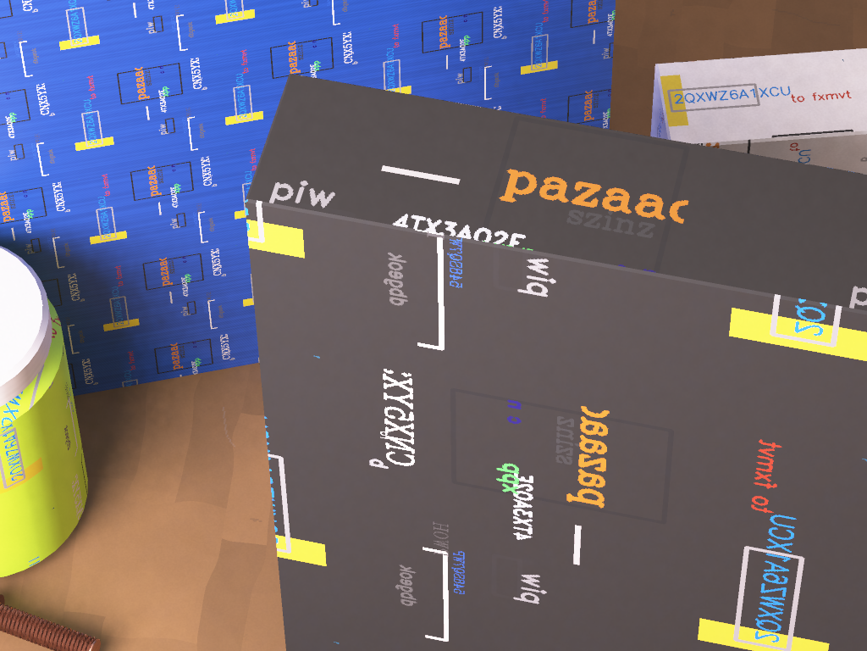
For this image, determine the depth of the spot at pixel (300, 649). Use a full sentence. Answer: The depth of the spot at pixel (300, 649) is 118.5 cm.
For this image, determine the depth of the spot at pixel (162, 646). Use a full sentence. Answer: Relative to the camera, the spot at pixel (162, 646) sits at a depth of 119.7 cm.
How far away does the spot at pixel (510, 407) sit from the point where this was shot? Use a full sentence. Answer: The spot at pixel (510, 407) lies at roughly 103.2 cm from the camera.
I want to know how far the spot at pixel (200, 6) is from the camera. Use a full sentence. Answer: The camera is separated from the spot at pixel (200, 6) by 110.4 cm.
